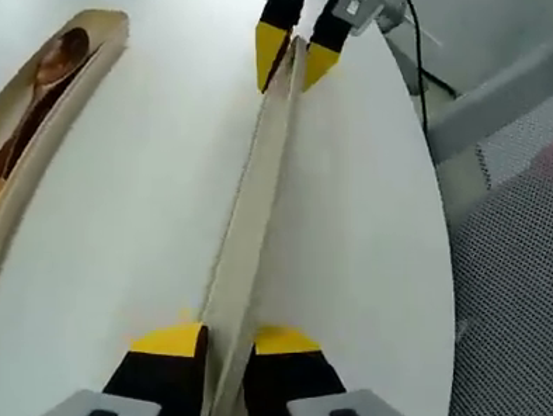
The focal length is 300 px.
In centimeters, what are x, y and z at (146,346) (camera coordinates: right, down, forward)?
(-4.0, 4.5, 8.1)

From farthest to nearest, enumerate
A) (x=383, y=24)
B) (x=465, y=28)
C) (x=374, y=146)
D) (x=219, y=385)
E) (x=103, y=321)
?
(x=465, y=28) → (x=383, y=24) → (x=374, y=146) → (x=103, y=321) → (x=219, y=385)

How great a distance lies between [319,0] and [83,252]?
46.7 cm

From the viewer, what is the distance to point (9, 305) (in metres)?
0.093

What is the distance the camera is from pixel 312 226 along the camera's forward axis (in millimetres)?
175

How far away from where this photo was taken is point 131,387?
6.1cm

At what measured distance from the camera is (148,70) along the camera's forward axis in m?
0.189

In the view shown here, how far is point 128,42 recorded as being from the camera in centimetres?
19.7

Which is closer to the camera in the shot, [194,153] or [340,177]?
[194,153]

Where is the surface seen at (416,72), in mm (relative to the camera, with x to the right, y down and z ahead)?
(713, -643, 1245)

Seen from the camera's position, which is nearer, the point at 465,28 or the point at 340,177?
the point at 340,177

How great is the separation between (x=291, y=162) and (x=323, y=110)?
6.9 cm

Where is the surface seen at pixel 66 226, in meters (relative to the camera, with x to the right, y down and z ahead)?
(-0.104, 0.011, 0.122)

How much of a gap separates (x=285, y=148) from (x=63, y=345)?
0.134 metres

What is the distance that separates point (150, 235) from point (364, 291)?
0.407 feet

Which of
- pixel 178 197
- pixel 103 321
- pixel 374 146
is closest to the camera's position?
pixel 103 321

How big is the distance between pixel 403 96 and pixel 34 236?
0.359 m

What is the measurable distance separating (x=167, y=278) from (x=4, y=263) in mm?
88

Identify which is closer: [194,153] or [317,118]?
[194,153]

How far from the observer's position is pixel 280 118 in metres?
0.143

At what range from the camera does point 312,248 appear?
16.9cm

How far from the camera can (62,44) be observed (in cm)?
14.6

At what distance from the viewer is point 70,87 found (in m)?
0.135
